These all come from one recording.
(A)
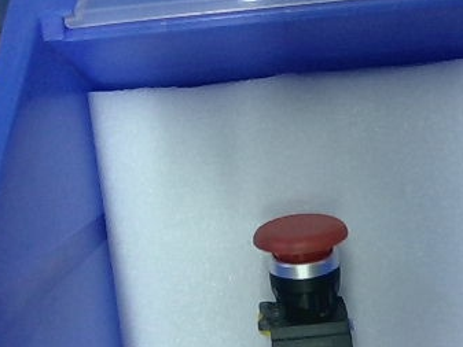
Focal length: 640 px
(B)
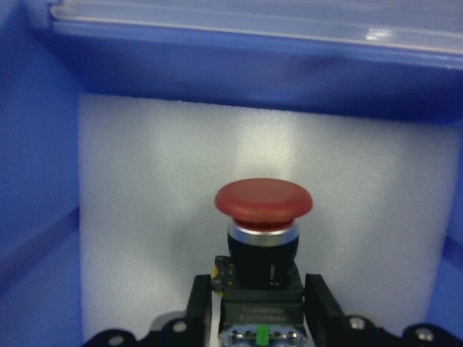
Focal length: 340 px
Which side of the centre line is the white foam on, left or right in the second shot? Left
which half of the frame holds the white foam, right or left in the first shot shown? Right
